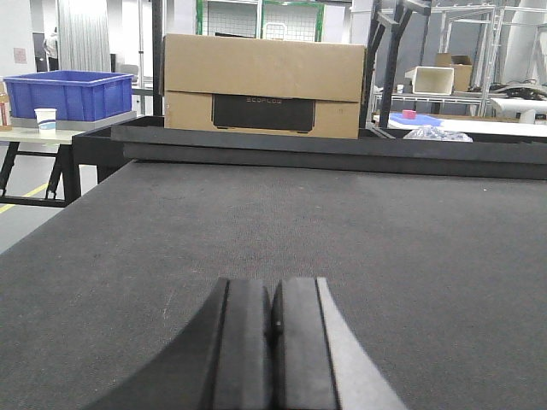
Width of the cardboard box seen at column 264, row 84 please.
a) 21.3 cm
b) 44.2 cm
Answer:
a
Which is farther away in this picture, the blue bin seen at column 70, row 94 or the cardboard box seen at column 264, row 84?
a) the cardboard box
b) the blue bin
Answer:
b
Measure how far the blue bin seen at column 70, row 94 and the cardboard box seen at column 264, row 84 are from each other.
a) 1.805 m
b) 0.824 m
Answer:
b
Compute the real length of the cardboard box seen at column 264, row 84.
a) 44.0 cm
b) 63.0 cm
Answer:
a
